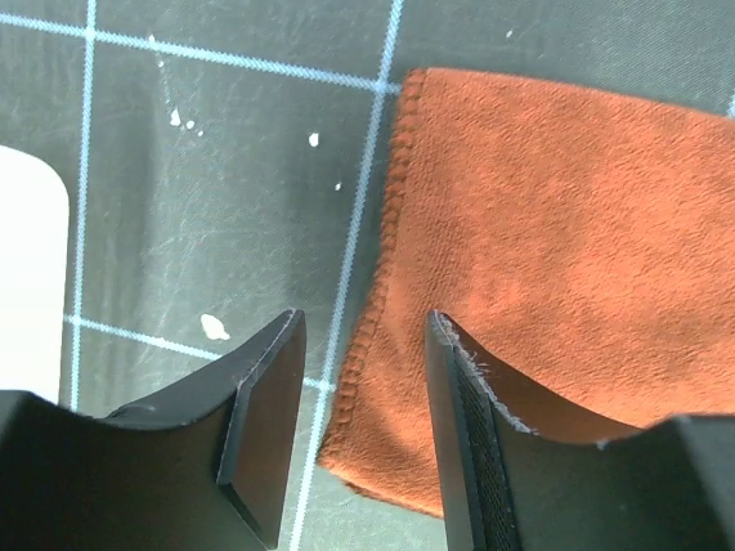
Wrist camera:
What's the distance to the spot at pixel <290, 540> from the camera position? Use a full sentence. The depth of the spot at pixel <290, 540> is 0.211 m.
Quick one: the spot at pixel <246, 543> nearer the lens than the spot at pixel <146, 238>? (yes/no) Yes.
Which is closer to the camera if you compare the spot at pixel <558, 332> and the spot at pixel <129, 307>? Use a full sentence. Comparing how far the spot at pixel <558, 332> and the spot at pixel <129, 307> are from the camera, the nearer is the spot at pixel <558, 332>.
Please determine whether the spot at pixel <466, 466> is closer to the camera than the spot at pixel <447, 399>. (yes/no) Yes.
I'd like to know the distance between the spot at pixel <466, 466> and the spot at pixel <246, 543>. Use a full sentence. The Euclidean distance from the spot at pixel <466, 466> to the spot at pixel <246, 543> measures 0.040 m.
